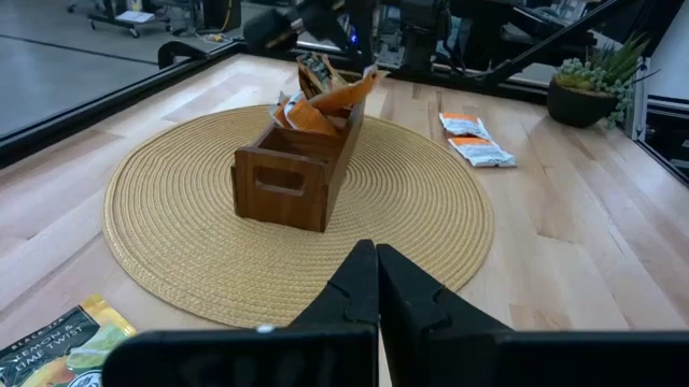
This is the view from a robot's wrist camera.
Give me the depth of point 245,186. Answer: 11.0 inches
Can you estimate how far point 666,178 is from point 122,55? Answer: 129.3 inches
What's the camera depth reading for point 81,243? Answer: 10.1 inches
